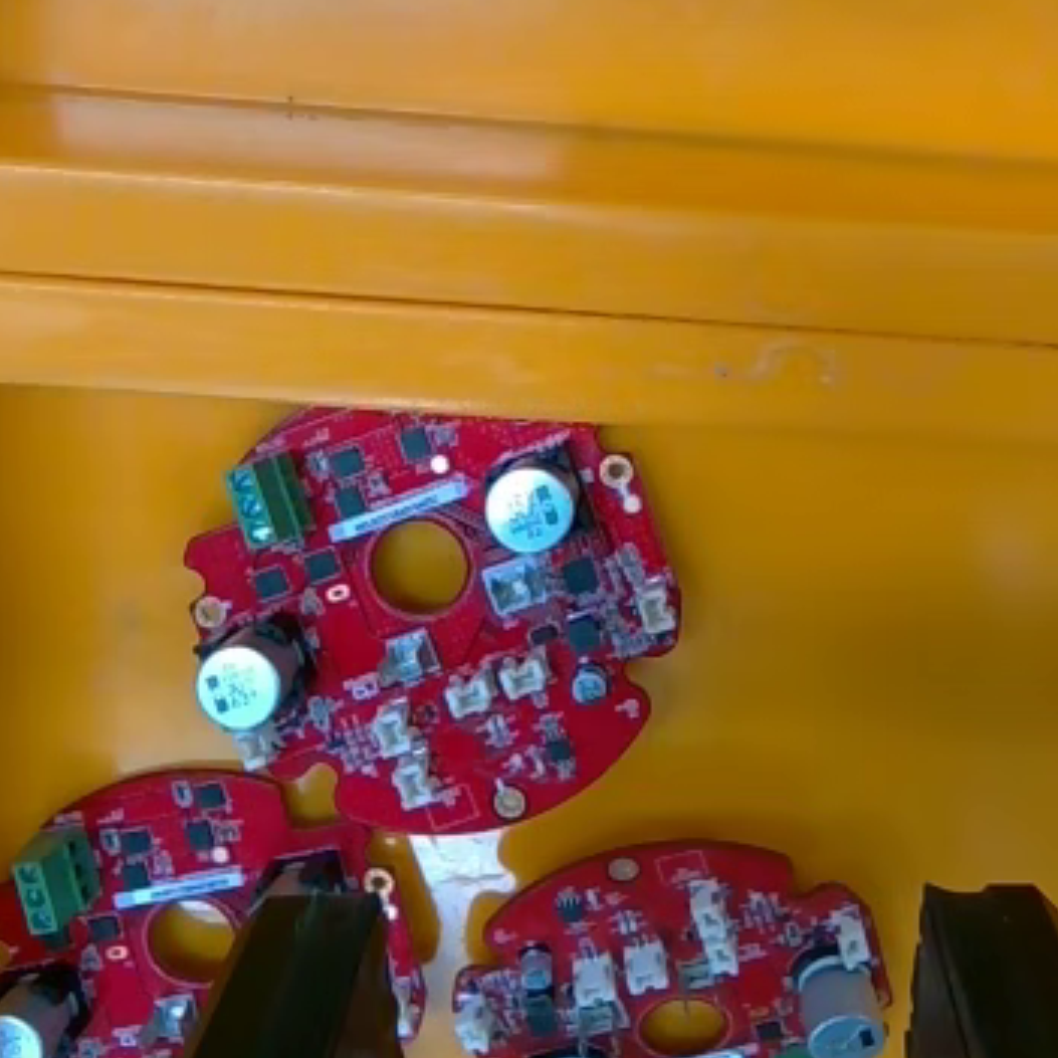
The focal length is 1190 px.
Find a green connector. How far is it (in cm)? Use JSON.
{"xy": [55, 875], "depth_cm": 24.1}
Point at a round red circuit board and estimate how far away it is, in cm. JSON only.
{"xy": [607, 935], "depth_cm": 24.4}
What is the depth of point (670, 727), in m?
0.245
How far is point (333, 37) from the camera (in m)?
0.210
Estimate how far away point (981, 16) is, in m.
0.211
